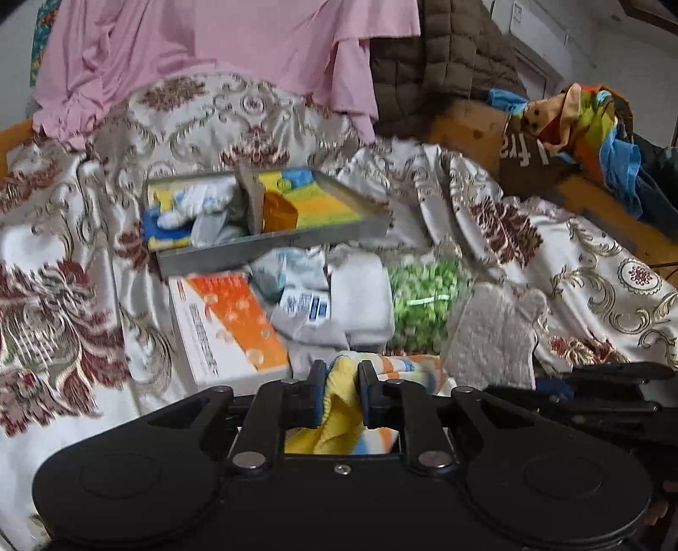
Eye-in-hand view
Estimate how far point (302, 203) lies from point (563, 121) in the physical scene.
about 0.545 metres

How far is point (302, 203) from where the picture was taken?
about 0.549 metres

Between point (563, 121) and point (434, 479), what's closest to the camera?
point (434, 479)

Which is further into the scene, point (395, 471) or point (317, 374)?
point (317, 374)

What is the distance between the camera and point (487, 374)?
about 0.177 metres

From this vantage point, how far off is point (571, 86)?
about 0.420 metres

For the log: distance between point (395, 471) and point (571, 86)?
about 0.748 metres

